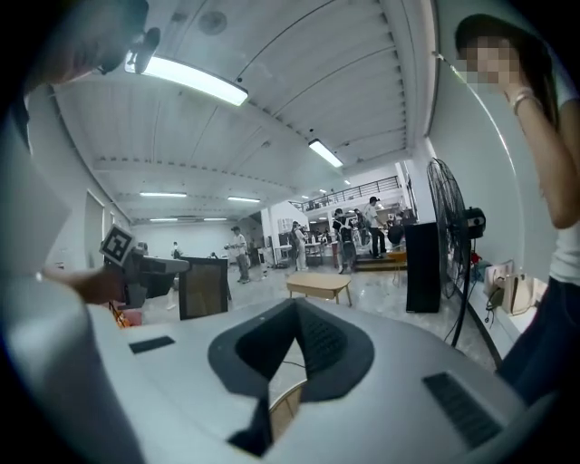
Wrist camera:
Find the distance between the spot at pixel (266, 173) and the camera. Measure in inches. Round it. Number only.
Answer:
136
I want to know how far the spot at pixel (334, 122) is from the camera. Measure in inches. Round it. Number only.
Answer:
75
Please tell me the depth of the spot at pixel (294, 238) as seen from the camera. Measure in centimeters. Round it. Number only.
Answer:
412
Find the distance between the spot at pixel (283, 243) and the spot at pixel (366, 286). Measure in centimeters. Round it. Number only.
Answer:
357
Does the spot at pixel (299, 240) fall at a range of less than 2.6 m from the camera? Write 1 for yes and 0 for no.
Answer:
0
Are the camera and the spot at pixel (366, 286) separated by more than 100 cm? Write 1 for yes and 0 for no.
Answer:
1
